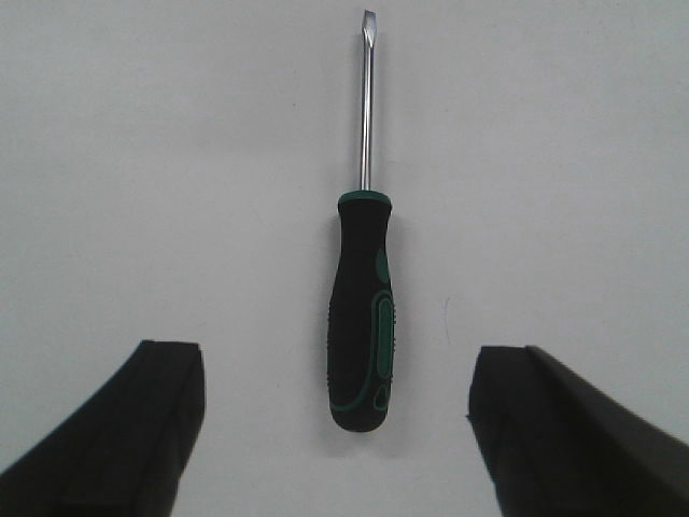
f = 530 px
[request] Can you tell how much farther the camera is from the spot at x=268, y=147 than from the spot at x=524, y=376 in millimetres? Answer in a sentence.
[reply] Relative to the spot at x=524, y=376, the spot at x=268, y=147 is further back by 184mm.
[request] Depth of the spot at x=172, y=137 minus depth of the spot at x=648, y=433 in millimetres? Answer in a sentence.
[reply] How much farther the spot at x=172, y=137 is than the spot at x=648, y=433 from the camera: 209mm.
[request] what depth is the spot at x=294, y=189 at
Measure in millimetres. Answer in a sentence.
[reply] In camera coordinates, the spot at x=294, y=189 has a depth of 278mm.
